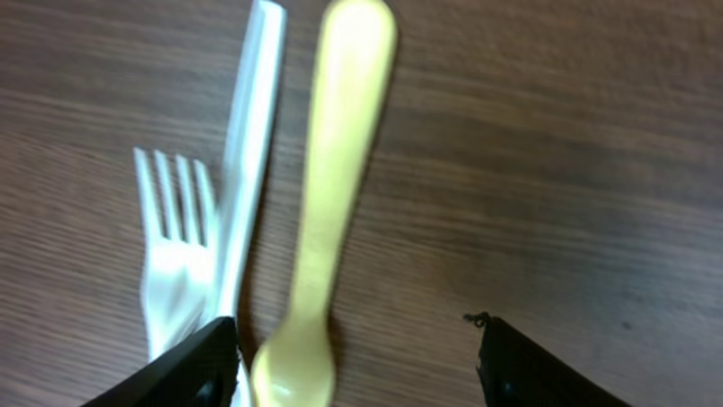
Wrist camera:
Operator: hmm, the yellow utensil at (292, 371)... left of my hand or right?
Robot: Left.
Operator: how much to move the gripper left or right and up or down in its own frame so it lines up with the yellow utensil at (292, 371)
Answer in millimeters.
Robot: Left: 22 mm, down: 30 mm.
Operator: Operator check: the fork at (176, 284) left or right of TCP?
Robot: Left.
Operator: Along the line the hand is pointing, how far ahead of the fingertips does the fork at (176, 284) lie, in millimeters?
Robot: 27 mm.
